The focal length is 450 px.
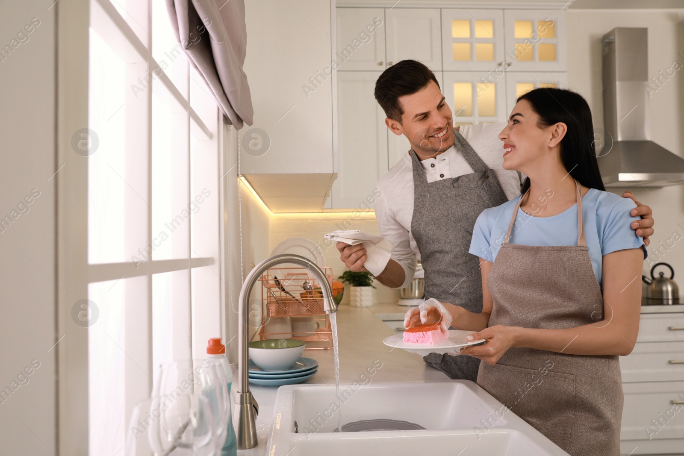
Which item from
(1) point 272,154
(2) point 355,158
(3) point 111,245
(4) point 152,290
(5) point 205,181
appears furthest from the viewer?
(2) point 355,158

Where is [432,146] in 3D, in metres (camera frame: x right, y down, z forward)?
(0.29, -0.26, 1.47)

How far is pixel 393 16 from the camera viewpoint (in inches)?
110

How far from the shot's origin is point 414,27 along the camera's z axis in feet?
9.18

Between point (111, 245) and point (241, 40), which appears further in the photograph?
point (241, 40)

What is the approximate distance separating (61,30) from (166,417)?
0.39 metres

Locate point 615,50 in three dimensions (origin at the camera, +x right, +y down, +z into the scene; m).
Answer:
(1.76, -1.14, 2.93)

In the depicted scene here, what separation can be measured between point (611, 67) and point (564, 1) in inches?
21.7

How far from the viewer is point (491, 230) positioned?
1285 millimetres

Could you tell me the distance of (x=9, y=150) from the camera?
0.35 m

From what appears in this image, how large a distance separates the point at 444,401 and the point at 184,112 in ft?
2.98

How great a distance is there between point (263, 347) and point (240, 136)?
69cm

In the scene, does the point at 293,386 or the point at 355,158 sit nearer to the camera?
the point at 293,386

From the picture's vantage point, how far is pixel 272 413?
0.98 meters

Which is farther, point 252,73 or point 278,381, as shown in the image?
point 252,73

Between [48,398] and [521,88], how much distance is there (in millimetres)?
2983

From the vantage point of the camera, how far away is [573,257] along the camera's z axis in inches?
41.7

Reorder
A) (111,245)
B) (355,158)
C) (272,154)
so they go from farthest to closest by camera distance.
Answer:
(355,158)
(272,154)
(111,245)

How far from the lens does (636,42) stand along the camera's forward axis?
9.57 ft

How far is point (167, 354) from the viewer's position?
0.98 metres

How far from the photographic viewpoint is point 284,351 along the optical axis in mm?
1173

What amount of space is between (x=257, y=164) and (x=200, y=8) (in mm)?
810

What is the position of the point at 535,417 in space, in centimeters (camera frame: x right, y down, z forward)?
(45, 44, 106)
